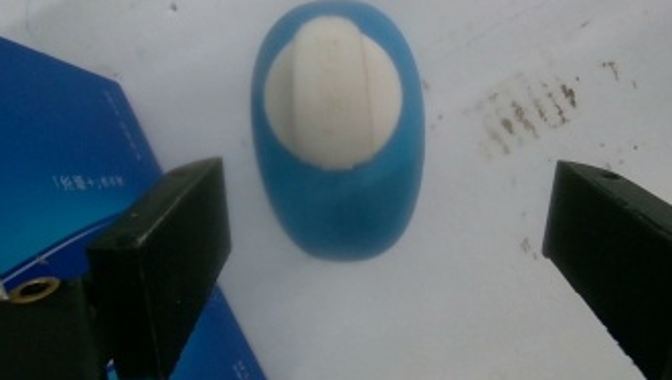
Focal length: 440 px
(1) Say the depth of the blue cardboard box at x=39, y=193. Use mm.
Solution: 170 millimetres
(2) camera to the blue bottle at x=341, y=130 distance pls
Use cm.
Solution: 10 centimetres
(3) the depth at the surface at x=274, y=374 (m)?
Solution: 0.30 metres
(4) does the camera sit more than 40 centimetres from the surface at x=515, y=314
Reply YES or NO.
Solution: NO
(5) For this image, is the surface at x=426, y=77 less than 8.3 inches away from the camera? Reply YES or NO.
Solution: NO
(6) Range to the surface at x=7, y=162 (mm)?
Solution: 160 millimetres
